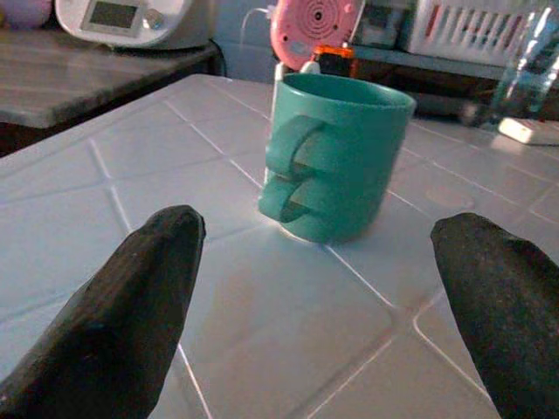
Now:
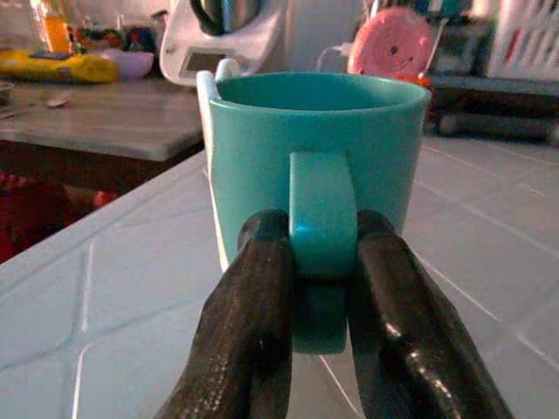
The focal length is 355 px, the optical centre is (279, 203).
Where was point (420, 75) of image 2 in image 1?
[345, 45]
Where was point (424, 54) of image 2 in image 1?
[349, 23]
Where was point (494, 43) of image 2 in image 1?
[416, 17]
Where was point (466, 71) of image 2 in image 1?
[390, 44]
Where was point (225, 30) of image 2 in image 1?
out of view
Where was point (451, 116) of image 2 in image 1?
hidden
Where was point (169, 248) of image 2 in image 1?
[23, 237]
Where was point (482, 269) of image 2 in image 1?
[386, 252]
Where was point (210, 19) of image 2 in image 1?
out of view
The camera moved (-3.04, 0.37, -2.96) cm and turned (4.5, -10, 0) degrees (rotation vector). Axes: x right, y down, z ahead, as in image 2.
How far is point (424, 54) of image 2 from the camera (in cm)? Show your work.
Same point in image 1: (349, 23)
Lens distortion: small
Corrected for the turn = (349, 23) rotated by (-4.5, 10, 0) degrees = (412, 49)
Shift in x = 412 - 424 = -12 px
Pixels from centre = 412 - 279 = 133 px
Depth = (focal length * move right - pixels from centre * move ahead) / shift = (355 * (-3.04) - 133 * (-2.96)) / (-12) = (-1079.2 - (-393.68)) / (-12) = -685.52 / (-12) = 57.1 cm
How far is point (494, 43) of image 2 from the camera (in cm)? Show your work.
Same point in image 1: (416, 17)
Lens distortion: small
Corrected for the turn = (416, 17) rotated by (-4.5, 10, 0) degrees = (486, 37)
Shift in x = 486 - 494 = -8 px, too small to triangulate
Depth by eye ~ 57.2 cm
